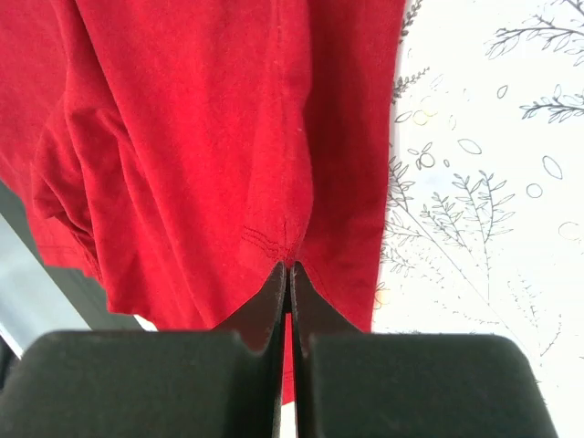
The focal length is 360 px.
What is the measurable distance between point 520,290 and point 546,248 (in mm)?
25

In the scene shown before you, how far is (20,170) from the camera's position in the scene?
1.127 feet

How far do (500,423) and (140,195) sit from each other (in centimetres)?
26.7

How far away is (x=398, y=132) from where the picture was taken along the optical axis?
167 mm

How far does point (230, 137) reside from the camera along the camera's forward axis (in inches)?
8.53

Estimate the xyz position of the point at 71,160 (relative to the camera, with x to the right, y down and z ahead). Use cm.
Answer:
(-16.3, -4.6, 26.2)

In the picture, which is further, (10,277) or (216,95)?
(10,277)

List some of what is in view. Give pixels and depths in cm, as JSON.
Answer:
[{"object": "red cloth", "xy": [201, 137], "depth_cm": 22.6}]

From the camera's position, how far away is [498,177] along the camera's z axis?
153 millimetres

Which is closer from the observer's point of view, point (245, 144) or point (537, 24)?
point (537, 24)

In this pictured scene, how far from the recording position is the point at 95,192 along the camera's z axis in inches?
10.64

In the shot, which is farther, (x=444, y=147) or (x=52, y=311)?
(x=52, y=311)

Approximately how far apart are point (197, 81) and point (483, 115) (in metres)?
0.154

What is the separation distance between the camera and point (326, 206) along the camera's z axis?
0.200m

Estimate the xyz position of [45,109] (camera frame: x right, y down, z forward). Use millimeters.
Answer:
(-210, -96, 300)

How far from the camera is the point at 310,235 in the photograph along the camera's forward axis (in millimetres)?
214

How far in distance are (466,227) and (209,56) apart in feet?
0.535

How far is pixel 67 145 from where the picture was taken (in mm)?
253
